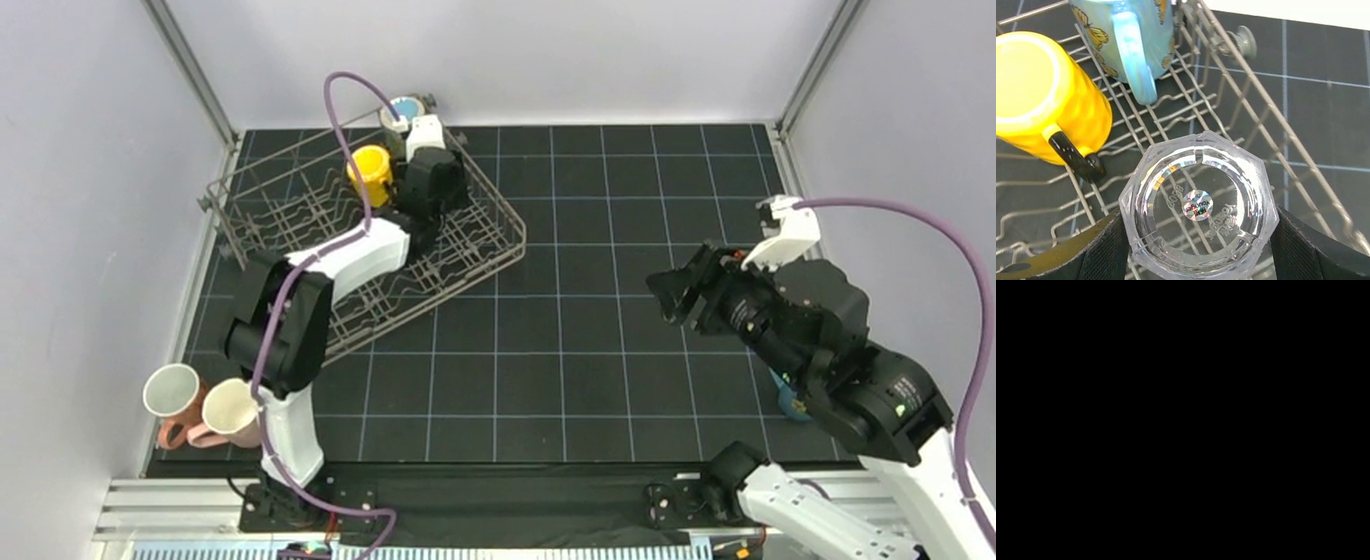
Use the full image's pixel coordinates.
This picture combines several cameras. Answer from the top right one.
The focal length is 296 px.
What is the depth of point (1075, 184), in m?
0.282
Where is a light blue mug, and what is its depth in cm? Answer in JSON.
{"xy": [1128, 35], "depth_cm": 22.1}
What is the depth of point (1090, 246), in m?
0.095
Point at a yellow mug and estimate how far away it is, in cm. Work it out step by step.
Pixel: (1034, 95)
Edges: (1013, 145), (1064, 49)
Size in the image = √((1064 − 1013)² + (145 − 49)²) = 109 px
True size ≈ 8.2 cm
Distance = focal length × true size / size in the image = 296 × 8.2 / 109 = 22.3 cm
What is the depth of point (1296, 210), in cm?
30.4
